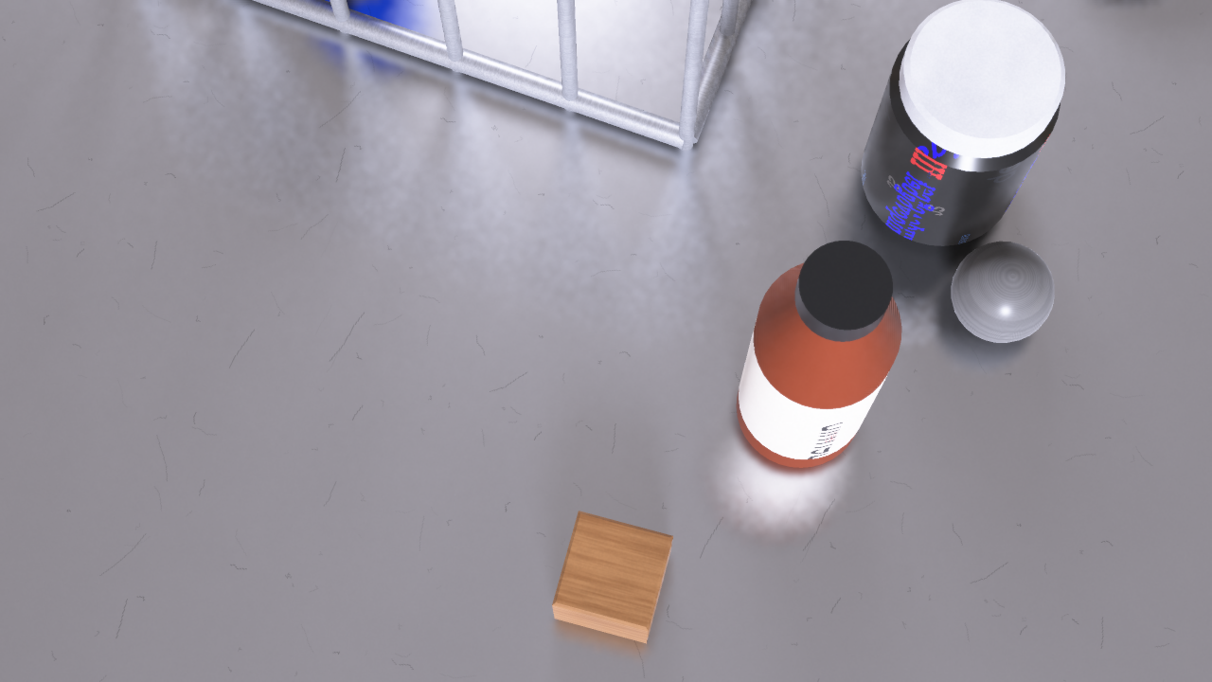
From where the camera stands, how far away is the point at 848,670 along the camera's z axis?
713 millimetres

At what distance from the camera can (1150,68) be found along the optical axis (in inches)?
30.84

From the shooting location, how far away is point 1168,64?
784 millimetres

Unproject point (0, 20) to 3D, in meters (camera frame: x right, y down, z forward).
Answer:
(-0.255, -0.135, 0.791)

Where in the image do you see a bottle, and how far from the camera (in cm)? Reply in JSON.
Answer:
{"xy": [819, 355], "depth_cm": 61.6}

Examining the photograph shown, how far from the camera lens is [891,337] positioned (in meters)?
0.63

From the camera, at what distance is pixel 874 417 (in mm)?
741

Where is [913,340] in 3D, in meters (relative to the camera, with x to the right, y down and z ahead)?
(0.123, 0.000, 0.750)

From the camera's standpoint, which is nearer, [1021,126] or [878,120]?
[1021,126]

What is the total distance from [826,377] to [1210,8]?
0.29m

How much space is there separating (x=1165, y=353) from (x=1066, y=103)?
11.3cm

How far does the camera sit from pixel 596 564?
27.07 inches

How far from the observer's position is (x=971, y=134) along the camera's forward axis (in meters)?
0.66

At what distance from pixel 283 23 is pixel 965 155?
298 millimetres

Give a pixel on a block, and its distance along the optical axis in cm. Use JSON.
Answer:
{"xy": [612, 577], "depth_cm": 68.6}

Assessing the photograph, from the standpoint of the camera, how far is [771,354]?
633 millimetres

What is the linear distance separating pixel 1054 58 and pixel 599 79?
0.20 metres

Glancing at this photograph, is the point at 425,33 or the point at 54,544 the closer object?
the point at 54,544
